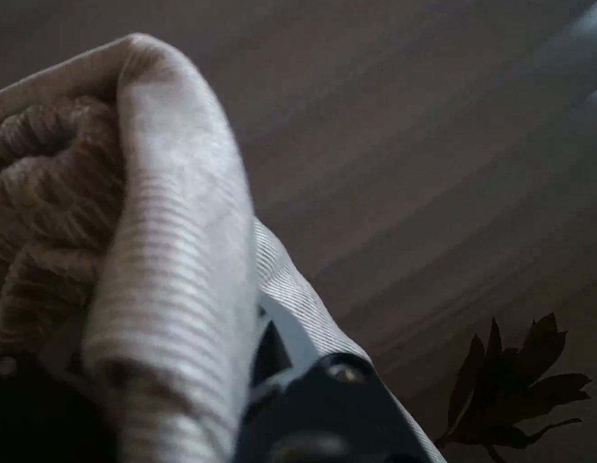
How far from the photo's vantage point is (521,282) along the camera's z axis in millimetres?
1468

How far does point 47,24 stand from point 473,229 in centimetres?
115.0

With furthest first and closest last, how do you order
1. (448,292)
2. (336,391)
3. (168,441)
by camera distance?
1. (448,292)
2. (336,391)
3. (168,441)

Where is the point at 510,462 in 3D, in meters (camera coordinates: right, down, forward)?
(0.624, 0.668, 1.322)

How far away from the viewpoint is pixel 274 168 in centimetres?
97.6

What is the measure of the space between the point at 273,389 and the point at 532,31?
1.216 metres

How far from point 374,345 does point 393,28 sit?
2.935 ft

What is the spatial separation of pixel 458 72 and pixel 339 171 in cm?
34.8

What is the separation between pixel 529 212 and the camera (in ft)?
4.294

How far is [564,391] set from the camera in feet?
4.037

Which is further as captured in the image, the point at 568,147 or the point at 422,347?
the point at 422,347

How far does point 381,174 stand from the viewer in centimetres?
106.9

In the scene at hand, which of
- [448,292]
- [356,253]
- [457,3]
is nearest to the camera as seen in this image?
[457,3]

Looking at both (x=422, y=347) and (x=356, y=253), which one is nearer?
(x=356, y=253)

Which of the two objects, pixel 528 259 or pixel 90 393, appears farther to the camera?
pixel 528 259

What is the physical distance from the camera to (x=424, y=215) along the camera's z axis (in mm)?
1172

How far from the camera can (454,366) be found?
63.24 inches

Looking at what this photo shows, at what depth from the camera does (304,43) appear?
2.816 ft

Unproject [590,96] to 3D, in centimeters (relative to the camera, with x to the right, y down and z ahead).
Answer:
(80.4, -34.1, 119.3)

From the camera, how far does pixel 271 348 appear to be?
0.286 feet

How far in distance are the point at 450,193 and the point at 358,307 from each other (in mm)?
385

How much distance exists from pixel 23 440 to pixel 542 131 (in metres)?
1.340

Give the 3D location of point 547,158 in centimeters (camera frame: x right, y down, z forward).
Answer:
(67.6, -18.2, 123.3)
